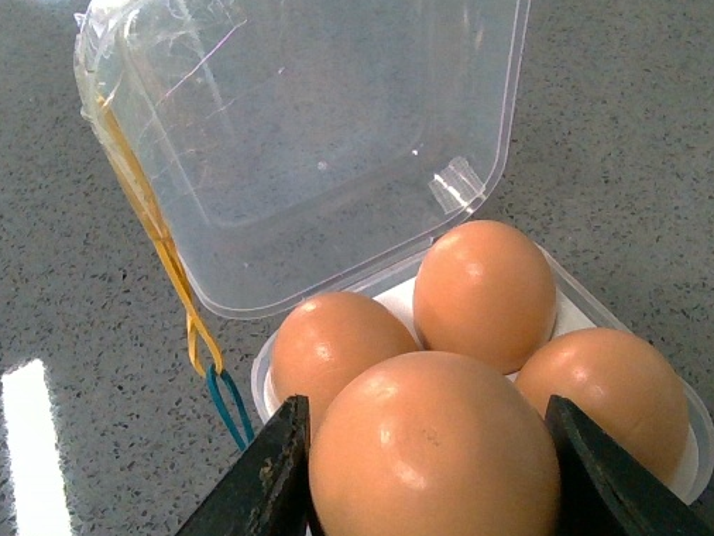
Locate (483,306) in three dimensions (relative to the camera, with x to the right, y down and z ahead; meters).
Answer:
(0.034, 0.010, 0.148)

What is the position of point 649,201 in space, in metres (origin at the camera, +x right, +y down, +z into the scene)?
(0.123, -0.028, 0.234)

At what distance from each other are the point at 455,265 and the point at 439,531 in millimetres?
89

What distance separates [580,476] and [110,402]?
17.9cm

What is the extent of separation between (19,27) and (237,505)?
522 millimetres

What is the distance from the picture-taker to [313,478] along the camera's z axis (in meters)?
0.08

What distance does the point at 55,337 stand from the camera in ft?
0.76

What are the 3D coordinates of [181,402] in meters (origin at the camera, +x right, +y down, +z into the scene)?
(-0.063, 0.049, 0.202)

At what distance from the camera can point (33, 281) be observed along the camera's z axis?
0.26 meters

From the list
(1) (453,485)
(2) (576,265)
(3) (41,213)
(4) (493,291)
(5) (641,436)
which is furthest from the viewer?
(3) (41,213)

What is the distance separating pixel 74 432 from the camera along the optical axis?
20.1 cm

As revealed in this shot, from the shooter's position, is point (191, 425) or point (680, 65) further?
point (680, 65)

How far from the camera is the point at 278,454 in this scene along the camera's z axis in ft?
0.26

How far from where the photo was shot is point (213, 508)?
0.07 m

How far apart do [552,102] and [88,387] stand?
0.25 meters

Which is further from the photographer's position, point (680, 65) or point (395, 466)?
point (680, 65)

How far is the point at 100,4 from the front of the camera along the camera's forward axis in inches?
4.12

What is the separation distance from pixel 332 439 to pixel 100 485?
13.9 centimetres

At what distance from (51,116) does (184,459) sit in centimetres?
27.0

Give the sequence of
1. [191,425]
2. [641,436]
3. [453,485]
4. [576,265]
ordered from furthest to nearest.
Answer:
[576,265] > [191,425] > [641,436] > [453,485]

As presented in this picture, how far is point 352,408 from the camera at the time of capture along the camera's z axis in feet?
0.28

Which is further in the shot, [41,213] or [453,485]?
[41,213]

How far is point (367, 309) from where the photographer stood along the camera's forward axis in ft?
0.49
